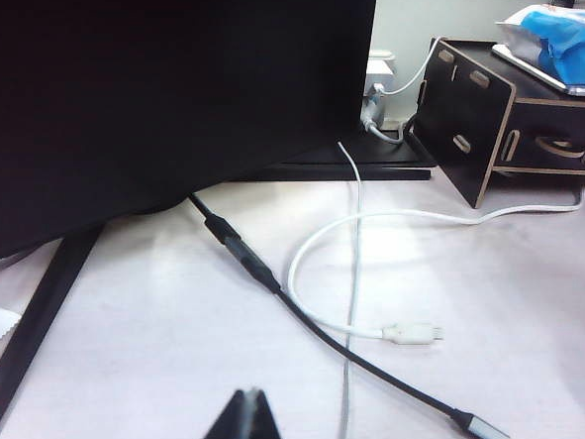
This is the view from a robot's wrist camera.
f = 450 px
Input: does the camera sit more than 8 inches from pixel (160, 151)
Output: yes
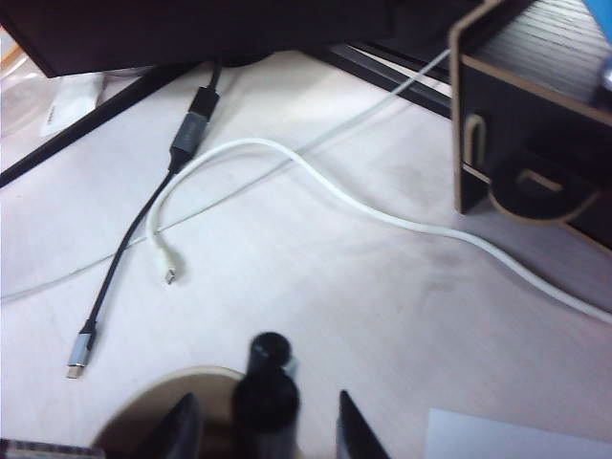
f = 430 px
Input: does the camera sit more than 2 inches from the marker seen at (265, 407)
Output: yes
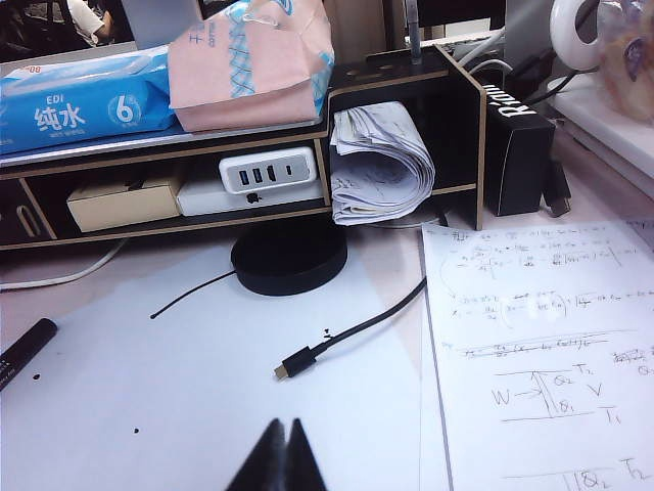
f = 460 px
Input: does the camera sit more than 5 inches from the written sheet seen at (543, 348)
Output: yes
